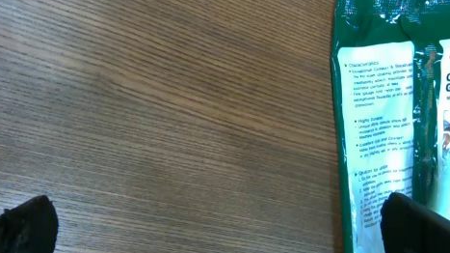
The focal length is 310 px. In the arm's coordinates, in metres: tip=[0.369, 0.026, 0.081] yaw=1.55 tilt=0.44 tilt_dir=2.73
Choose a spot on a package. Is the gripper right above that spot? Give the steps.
Package: at (421, 40)
Where the gripper would land: (189, 150)
Error right in the image ≈ 0.150 m
Error up in the image ≈ 0.070 m
Image right, in the arm's axes = (cos(yaw), sin(yaw)) = (cos(1.55), sin(1.55)) = (0.021, 1.000)
Image up, in the arm's axes = (-sin(yaw), cos(yaw)) = (-1.000, 0.021)
Move = error right * image right + error up * image up = 0.150 * (0.021, 1.000) + 0.070 * (-1.000, 0.021) = (-0.067, 0.151) m
Target = tip + move = (0.369, 0.026) + (-0.067, 0.151) = (0.302, 0.177) m
Length of the move = sqrt((-0.067)^2 + 0.151^2) = 0.165 m
Lined up (within 0.02 m)? 0.165 >= 0.02, so no
